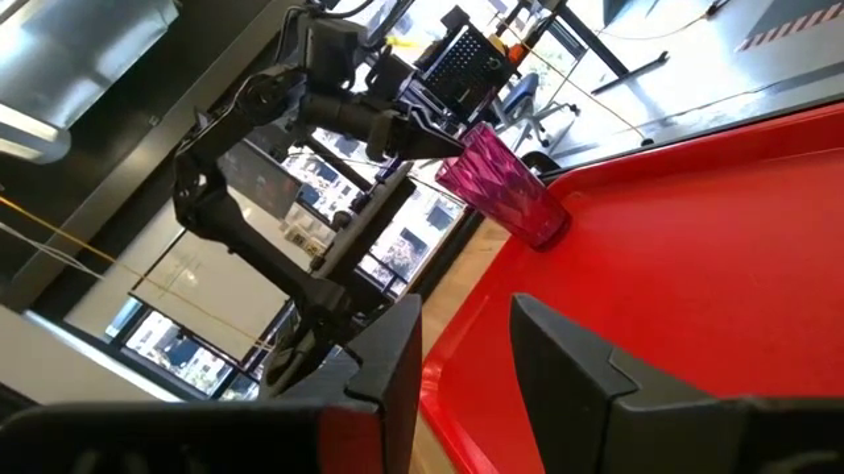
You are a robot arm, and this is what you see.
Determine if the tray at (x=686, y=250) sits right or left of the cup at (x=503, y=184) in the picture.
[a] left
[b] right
b
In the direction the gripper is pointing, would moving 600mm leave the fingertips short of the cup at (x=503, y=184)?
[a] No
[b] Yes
a
